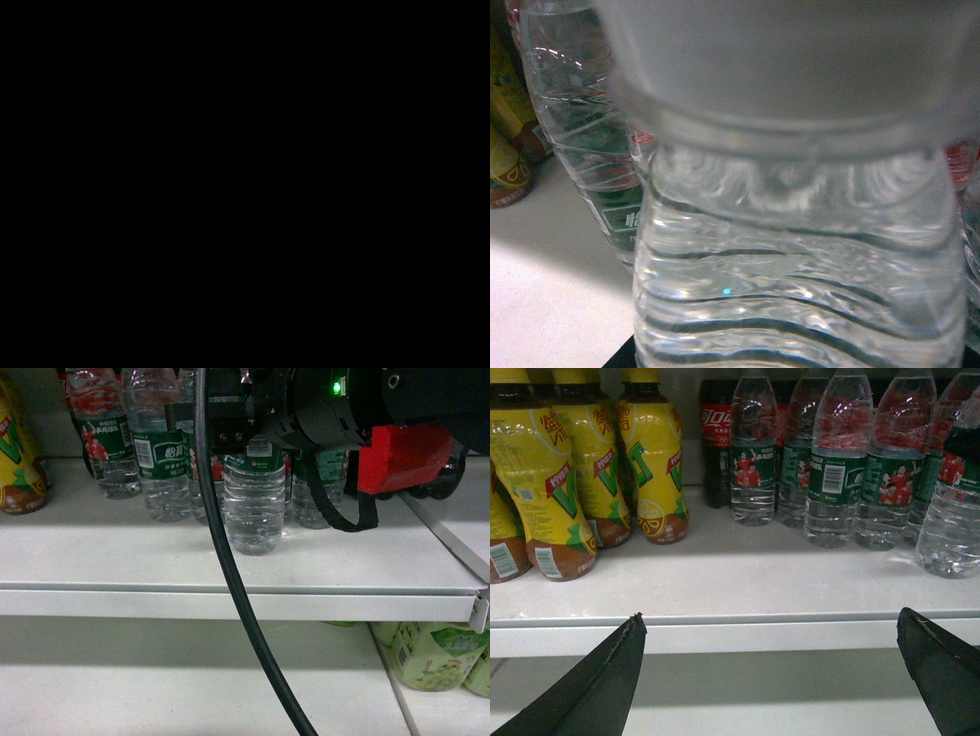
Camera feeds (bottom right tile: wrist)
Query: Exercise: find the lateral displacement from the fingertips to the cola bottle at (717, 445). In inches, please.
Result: Left: 1.7 inches
